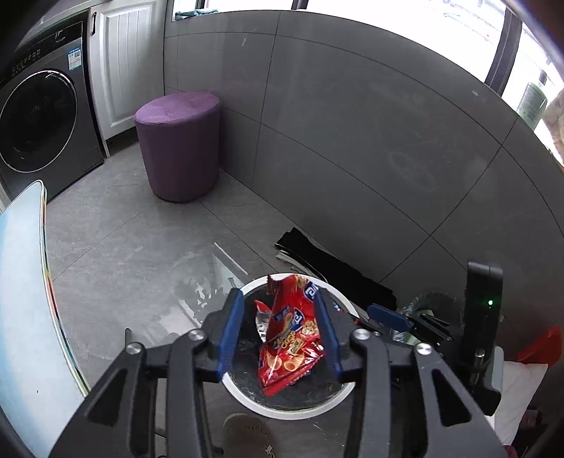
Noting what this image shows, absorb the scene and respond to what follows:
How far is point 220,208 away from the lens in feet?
2.559

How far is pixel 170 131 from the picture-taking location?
1.706 ft

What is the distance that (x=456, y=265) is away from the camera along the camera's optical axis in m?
0.429

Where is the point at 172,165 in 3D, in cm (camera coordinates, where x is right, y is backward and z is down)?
(-35.0, -62.2, -23.8)

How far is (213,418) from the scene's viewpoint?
381 mm

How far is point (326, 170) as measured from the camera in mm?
573

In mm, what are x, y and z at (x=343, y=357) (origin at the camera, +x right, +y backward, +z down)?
(24, -70, 45)

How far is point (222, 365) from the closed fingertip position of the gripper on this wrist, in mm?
67

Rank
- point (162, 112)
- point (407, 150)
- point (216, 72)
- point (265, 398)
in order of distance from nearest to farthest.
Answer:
point (265, 398)
point (407, 150)
point (162, 112)
point (216, 72)

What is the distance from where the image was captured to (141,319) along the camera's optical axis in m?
0.494

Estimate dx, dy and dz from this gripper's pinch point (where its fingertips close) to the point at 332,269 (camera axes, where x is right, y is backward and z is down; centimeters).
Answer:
(17.7, -56.1, 7.0)

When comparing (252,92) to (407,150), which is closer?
(407,150)

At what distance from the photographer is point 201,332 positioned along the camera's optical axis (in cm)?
7.6

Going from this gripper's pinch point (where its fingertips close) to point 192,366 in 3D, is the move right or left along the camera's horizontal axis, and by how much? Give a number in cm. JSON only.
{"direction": "left", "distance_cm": 2.9}

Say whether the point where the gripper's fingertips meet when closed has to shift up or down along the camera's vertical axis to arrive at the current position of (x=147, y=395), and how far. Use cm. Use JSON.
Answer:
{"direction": "down", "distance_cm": 2.2}

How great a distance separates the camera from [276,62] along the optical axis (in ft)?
1.465

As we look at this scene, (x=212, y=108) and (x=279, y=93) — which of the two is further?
(x=212, y=108)

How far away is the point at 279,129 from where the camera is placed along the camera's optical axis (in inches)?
23.31

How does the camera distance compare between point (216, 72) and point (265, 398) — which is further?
point (216, 72)

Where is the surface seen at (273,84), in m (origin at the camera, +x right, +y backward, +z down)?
(-0.016, -0.501, -0.434)

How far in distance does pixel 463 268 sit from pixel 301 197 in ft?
1.792

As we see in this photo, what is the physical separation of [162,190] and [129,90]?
26.03 inches

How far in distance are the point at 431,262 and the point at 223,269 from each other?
61.2 cm

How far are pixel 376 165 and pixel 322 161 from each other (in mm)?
157

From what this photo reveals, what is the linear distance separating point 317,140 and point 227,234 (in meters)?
0.417

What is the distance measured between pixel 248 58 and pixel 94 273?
84.9 centimetres

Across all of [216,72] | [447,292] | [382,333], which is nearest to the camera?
[382,333]
